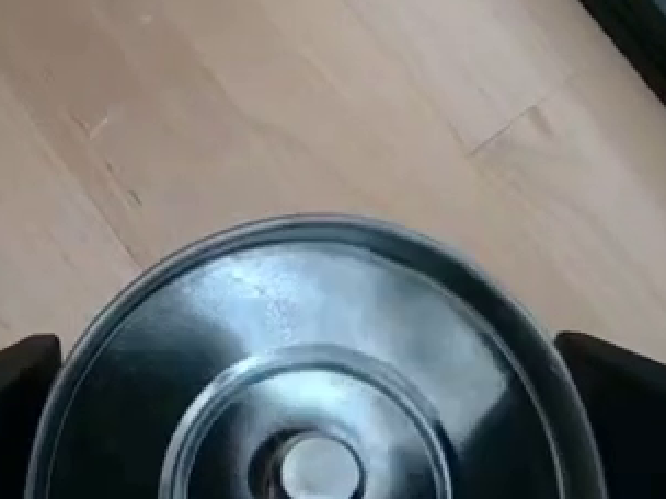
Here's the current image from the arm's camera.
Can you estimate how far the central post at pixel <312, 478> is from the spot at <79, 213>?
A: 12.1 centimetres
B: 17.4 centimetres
A
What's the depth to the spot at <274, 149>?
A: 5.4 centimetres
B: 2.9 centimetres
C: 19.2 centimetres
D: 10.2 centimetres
C
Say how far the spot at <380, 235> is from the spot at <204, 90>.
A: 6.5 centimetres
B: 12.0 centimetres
B
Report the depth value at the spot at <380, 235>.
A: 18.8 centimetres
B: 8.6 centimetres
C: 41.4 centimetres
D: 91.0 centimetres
B
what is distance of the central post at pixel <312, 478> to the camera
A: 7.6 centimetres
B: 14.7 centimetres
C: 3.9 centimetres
A
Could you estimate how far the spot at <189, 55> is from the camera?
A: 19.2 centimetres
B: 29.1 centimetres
A
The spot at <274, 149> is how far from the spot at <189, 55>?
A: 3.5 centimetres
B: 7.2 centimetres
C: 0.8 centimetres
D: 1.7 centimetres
A
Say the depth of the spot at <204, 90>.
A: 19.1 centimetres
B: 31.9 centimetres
A
